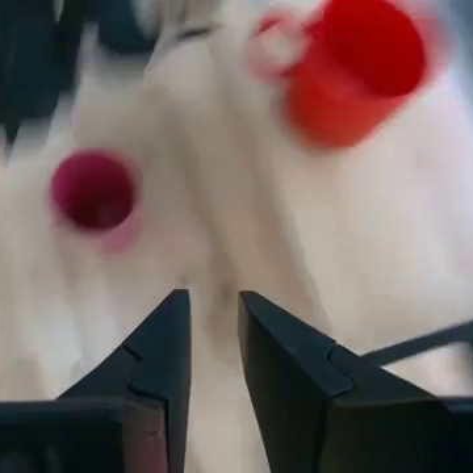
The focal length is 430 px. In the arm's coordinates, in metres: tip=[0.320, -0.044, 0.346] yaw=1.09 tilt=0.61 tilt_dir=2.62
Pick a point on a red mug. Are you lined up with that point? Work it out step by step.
Red mug: pixel (356, 66)
Going straight down, the gripper lands at: (185, 336)
Error right in the picture ~ 0.130 m
Error up in the picture ~ 0.201 m
Picture right, in the arm's axes = (cos(yaw), sin(yaw)) = (cos(1.09), sin(1.09)) = (0.462, 0.887)
Picture up, in the arm's axes = (-sin(yaw), cos(yaw)) = (-0.887, 0.462)
Move = error right * picture right + error up * picture up = 0.130 * (0.462, 0.887) + 0.201 * (-0.887, 0.462) = (-0.118, 0.208) m
New position = tip + move = (0.320, -0.044) + (-0.118, 0.208) = (0.202, 0.164) m
Length of the move = sqrt((-0.118)**2 + 0.208**2) = 0.239 m
Lined up (within 0.02 m)? 0.239 >= 0.02, so no
